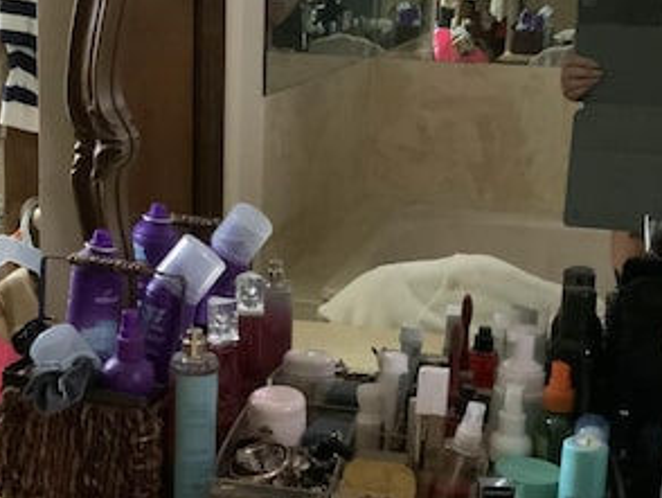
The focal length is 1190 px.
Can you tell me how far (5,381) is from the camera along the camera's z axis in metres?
1.18

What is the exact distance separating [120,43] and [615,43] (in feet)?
1.90

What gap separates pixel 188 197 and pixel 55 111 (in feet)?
0.70

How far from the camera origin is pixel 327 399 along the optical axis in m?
1.35

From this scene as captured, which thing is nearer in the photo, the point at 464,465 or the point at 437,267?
the point at 464,465

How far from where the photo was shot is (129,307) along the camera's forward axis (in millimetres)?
1295

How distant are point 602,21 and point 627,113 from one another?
0.10 metres

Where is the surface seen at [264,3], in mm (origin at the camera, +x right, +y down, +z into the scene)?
(-86, -316, 1553)

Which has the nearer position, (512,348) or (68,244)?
(512,348)

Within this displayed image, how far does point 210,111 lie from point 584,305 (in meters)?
0.57

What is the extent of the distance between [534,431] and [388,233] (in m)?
0.34

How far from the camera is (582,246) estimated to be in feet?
4.47

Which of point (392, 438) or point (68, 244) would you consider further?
point (68, 244)

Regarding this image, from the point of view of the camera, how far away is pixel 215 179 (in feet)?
5.18

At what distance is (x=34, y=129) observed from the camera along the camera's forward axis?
5.26 feet

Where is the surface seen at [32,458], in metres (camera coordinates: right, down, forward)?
(-0.30, 0.21, 1.16)

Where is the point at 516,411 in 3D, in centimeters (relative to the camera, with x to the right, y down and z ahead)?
(19, 16, 120)

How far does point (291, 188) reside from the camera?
4.96 ft

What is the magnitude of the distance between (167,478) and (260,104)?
0.56 metres

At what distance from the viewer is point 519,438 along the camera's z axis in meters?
1.19

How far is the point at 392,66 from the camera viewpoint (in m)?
1.40
